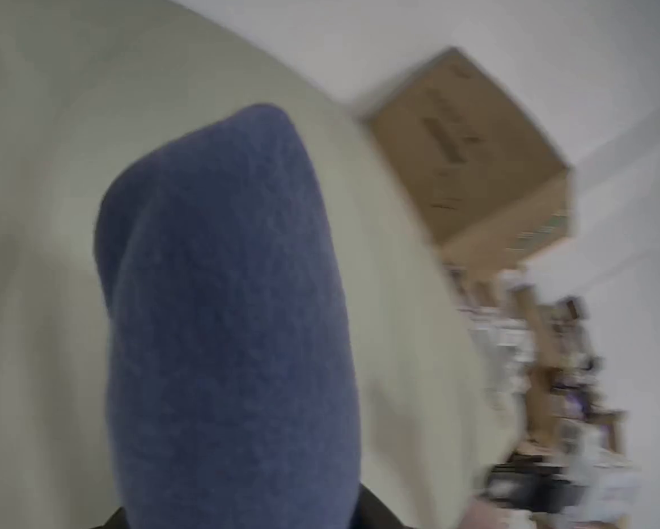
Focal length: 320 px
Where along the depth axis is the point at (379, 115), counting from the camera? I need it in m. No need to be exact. 1.19 m.
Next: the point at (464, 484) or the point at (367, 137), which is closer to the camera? The point at (464, 484).
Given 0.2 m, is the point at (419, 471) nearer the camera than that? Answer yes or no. No.
